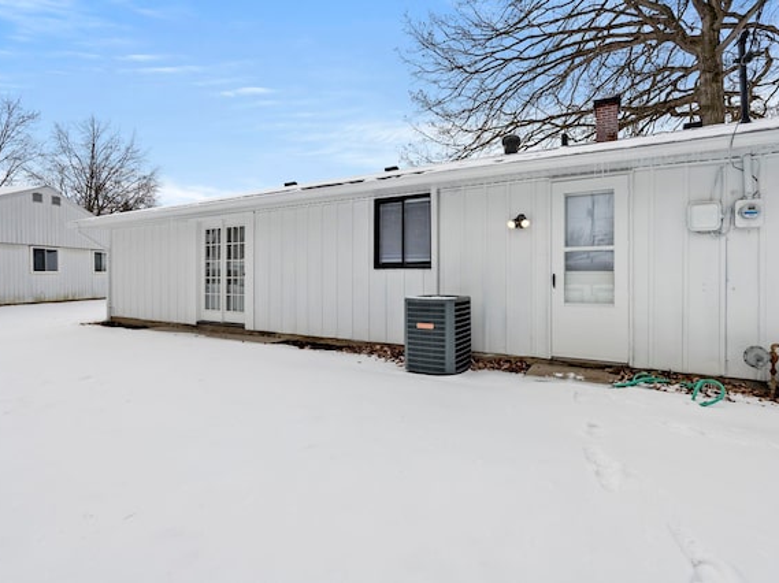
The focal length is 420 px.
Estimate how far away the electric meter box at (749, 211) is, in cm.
383.0
